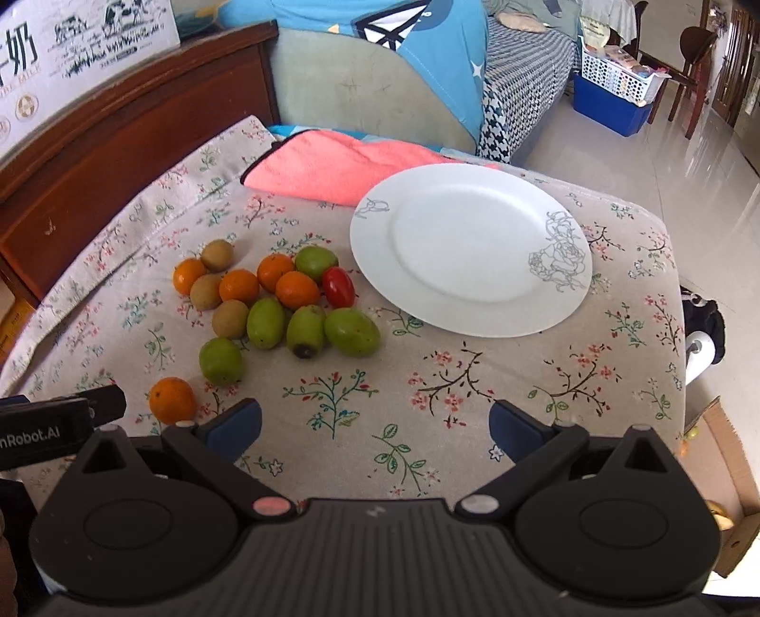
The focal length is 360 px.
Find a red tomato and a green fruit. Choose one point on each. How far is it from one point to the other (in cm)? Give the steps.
Red tomato: pixel (336, 281), depth ≈ 24.7 cm
Green fruit: pixel (352, 332), depth ≈ 21.7 cm
Gap across the image ≈ 3.7 cm
Depth gap = 24.7 − 21.7 = 3.0 cm
Total distance = √(gap across the image² + depth gap²) = √(3.7² + 3.0²) = 4.8 cm
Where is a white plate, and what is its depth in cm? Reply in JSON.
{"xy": [470, 249], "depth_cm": 28.3}
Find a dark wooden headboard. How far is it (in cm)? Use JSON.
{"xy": [83, 187], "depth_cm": 27.2}
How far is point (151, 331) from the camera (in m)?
0.256
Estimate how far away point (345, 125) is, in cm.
46.9
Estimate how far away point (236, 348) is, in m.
0.221
